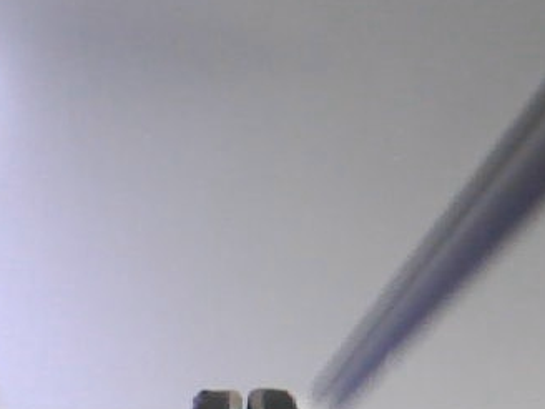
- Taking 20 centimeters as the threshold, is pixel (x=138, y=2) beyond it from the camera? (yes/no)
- Yes.
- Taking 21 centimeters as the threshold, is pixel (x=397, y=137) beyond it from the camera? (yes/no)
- Yes.
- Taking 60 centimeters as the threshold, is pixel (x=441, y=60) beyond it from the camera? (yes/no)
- No.
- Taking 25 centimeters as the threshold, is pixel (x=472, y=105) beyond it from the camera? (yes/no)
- Yes.
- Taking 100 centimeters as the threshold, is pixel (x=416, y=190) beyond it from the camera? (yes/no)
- No.
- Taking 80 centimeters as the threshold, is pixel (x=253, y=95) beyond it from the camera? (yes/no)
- No.
